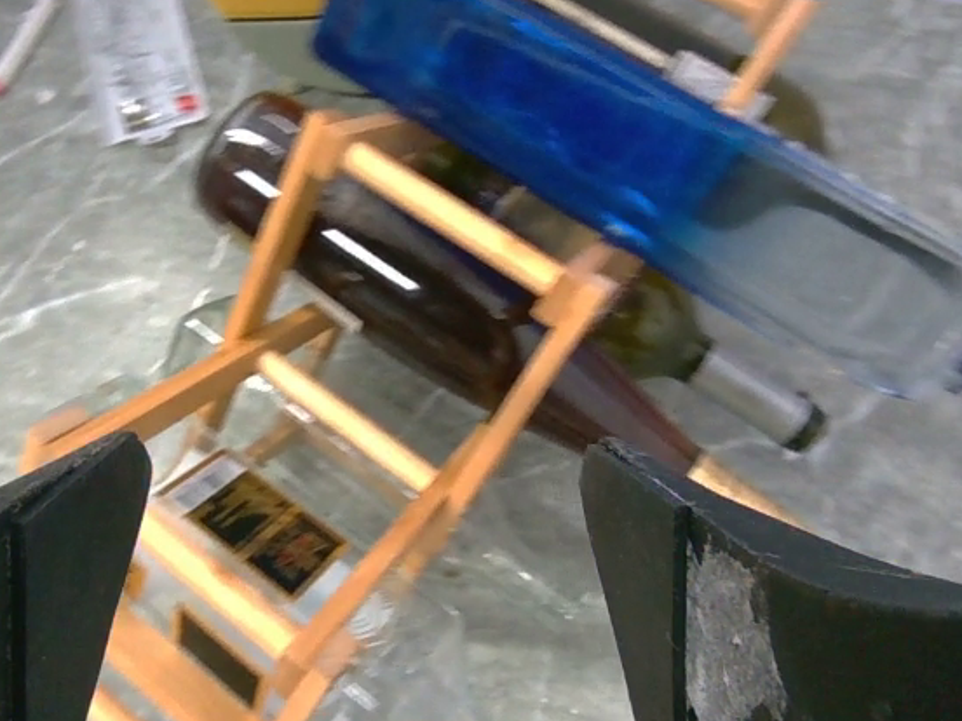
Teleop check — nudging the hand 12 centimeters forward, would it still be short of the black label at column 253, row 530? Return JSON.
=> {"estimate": false}
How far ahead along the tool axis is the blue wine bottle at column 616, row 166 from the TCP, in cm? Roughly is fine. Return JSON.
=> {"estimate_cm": 16}
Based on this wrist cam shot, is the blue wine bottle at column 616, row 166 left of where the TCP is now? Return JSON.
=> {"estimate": false}
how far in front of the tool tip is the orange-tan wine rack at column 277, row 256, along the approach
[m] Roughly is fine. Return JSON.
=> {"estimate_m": 0.16}
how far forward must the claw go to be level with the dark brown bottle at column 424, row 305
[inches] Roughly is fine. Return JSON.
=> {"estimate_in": 6}
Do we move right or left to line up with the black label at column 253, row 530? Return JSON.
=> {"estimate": "left"}
